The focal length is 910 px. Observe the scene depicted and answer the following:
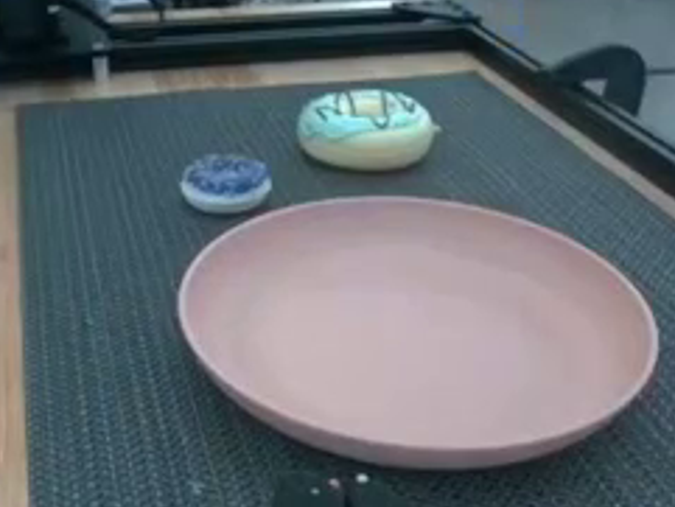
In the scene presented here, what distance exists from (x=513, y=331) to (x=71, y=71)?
1.469 ft

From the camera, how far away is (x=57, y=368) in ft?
1.231

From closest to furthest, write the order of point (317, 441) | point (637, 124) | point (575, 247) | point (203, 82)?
point (317, 441)
point (575, 247)
point (637, 124)
point (203, 82)

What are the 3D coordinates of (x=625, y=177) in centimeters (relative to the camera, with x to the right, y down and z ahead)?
(17.3, -4.4, 57.8)

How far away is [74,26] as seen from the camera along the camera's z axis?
712 mm

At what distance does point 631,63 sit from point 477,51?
13.4 cm

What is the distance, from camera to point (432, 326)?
409mm

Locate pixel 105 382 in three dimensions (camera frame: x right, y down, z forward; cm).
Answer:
(-9.6, 5.3, 36.7)

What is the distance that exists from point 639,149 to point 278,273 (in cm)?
27.5

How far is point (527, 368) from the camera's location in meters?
0.382

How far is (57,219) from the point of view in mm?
493

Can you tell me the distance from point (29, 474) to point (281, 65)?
1.612 ft

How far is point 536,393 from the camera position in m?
0.365

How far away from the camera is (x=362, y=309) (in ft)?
1.372

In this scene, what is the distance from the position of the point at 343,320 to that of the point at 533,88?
362mm

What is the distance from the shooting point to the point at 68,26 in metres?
0.711

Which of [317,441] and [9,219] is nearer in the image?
[317,441]

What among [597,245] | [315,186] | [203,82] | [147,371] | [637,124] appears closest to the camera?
[147,371]

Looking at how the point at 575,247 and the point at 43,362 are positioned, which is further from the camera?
the point at 575,247

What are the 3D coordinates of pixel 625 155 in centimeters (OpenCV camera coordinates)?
(18.0, -6.0, 60.3)

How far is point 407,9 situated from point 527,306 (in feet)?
1.547

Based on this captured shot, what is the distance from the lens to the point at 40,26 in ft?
2.284

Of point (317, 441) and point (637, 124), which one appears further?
point (637, 124)
